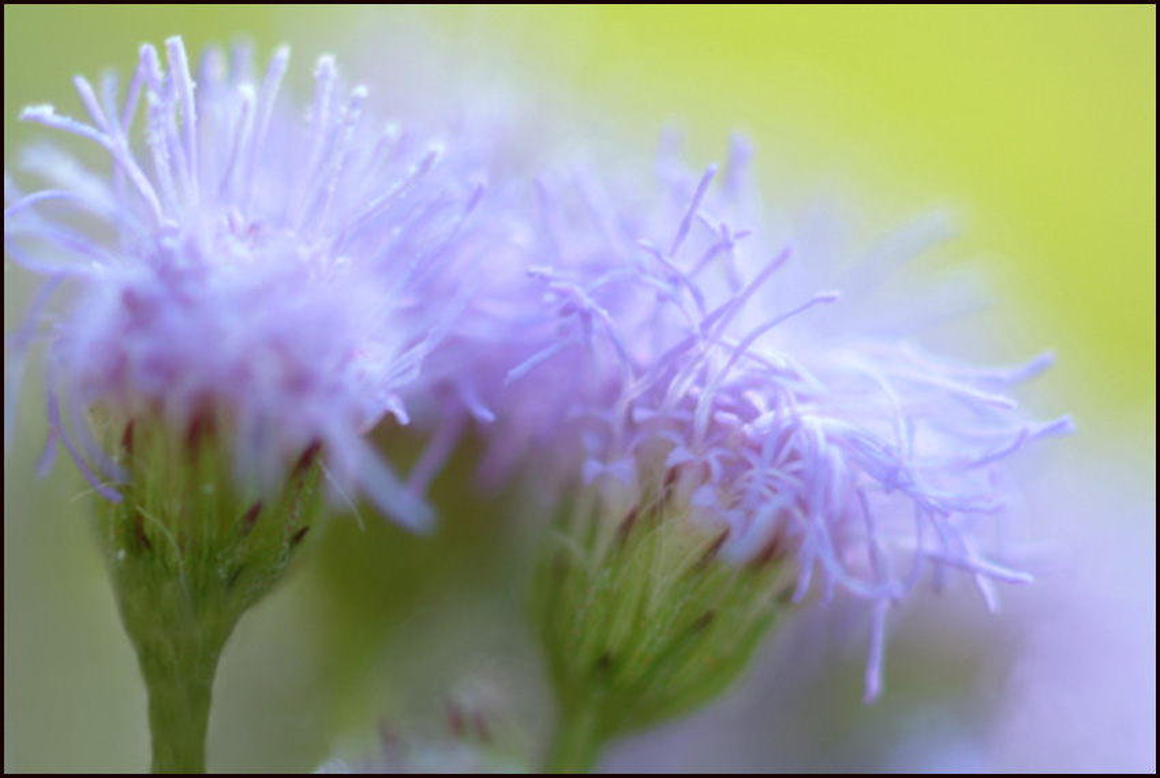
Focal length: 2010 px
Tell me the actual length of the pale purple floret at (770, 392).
1.2 cm
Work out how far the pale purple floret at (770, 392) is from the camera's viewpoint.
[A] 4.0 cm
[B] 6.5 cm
[A]
